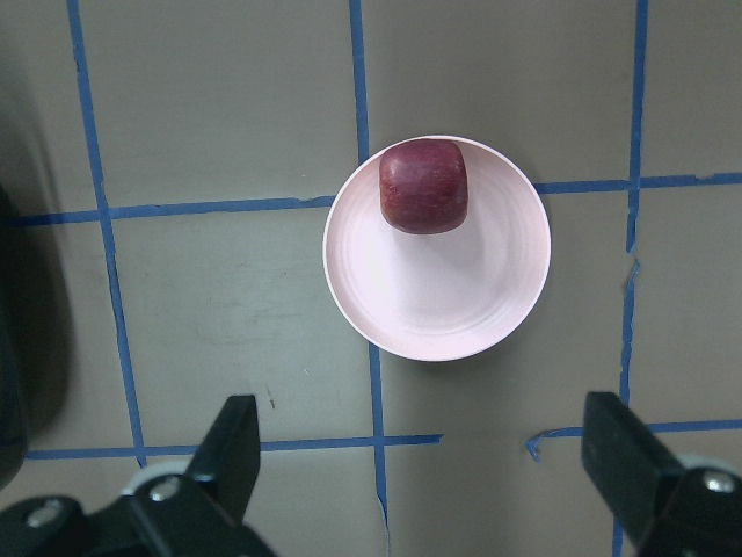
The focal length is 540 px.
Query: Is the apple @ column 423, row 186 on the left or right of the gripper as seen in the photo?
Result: Right
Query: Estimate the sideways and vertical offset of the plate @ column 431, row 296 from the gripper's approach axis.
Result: Right 2.8 centimetres; down 5.0 centimetres
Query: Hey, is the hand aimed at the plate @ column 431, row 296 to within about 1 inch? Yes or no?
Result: No
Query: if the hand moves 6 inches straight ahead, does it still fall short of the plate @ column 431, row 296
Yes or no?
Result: Yes
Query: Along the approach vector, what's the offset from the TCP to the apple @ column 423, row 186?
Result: 26.1 centimetres
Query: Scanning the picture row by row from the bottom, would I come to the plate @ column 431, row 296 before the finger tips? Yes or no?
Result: No
